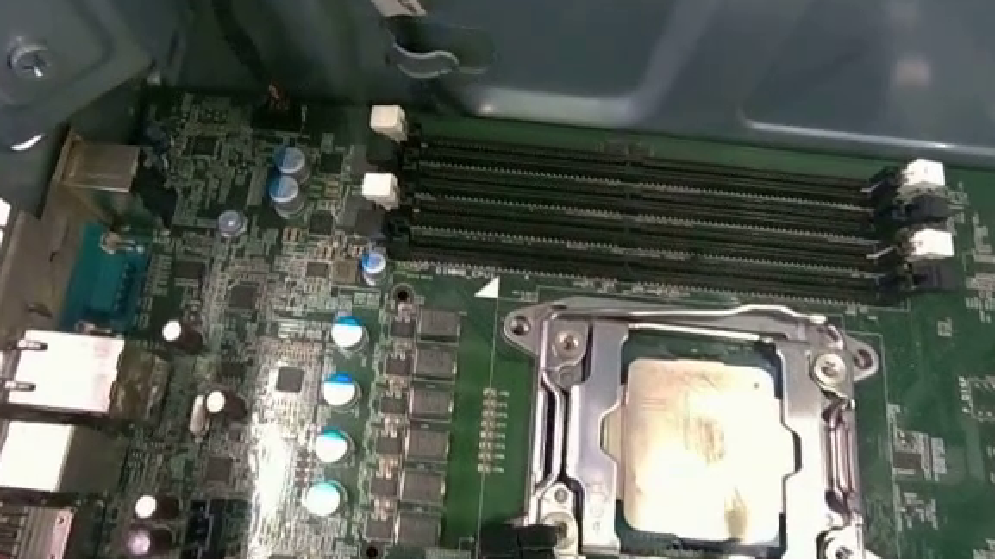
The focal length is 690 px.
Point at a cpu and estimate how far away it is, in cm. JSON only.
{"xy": [702, 447], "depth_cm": 17.0}
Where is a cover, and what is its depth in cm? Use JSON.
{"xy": [830, 440], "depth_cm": 17.4}
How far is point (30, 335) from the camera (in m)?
0.15
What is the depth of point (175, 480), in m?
0.17
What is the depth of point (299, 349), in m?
0.18
